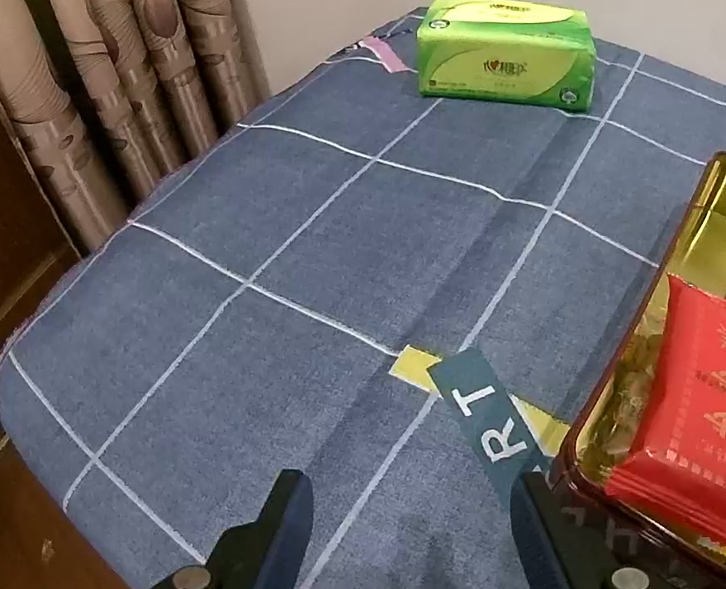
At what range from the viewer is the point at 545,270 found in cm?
25.5

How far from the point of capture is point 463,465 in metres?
0.20

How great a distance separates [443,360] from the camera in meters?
0.23

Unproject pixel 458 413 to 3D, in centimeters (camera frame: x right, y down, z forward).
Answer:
(4.1, 5.1, 21.0)

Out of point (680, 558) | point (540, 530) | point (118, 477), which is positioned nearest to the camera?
point (540, 530)

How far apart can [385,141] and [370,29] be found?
1.253ft

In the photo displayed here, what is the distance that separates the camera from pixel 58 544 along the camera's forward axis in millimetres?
685

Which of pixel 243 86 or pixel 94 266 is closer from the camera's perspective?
pixel 94 266

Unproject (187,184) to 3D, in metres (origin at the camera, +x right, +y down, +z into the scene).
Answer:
(-0.128, -0.081, 0.349)

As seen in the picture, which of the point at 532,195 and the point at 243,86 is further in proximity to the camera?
the point at 243,86

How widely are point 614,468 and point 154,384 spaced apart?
214mm

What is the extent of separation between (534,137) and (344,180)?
0.14 metres

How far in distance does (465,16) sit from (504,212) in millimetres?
178

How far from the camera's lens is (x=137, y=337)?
0.26 metres

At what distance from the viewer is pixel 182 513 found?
7.78 inches

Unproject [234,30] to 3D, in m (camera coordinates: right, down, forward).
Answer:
(-0.215, -0.432, 0.734)

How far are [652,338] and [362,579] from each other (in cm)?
14.8

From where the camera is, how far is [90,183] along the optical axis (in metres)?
0.67

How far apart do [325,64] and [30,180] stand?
1.659ft

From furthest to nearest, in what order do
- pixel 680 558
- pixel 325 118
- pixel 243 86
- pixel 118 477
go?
pixel 243 86, pixel 325 118, pixel 118 477, pixel 680 558

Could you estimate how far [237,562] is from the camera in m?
0.08

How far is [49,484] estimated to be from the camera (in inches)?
8.35

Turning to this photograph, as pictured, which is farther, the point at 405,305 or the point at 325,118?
the point at 325,118
